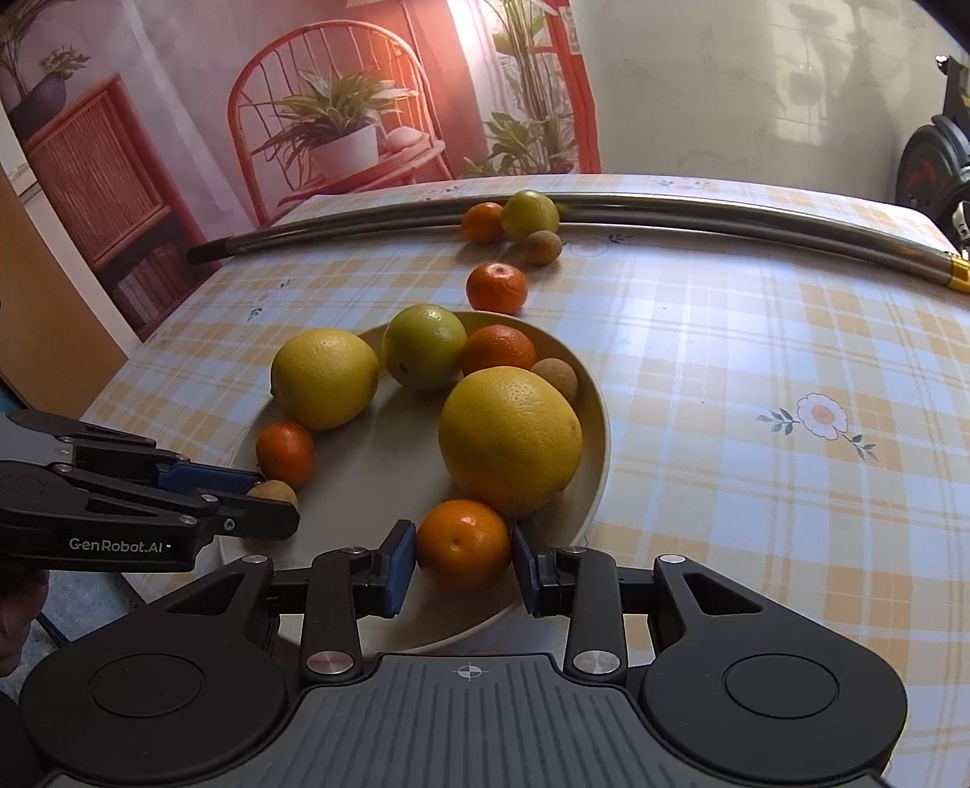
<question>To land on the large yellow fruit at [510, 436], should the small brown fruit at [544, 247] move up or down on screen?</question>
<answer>down</answer>
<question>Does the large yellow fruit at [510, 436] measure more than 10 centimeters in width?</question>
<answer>no</answer>
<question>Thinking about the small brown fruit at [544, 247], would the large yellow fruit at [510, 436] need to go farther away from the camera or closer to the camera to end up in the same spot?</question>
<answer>farther</answer>
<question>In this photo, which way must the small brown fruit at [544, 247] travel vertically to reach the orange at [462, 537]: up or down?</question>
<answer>down</answer>
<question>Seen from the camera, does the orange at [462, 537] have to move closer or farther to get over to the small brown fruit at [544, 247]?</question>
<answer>farther</answer>
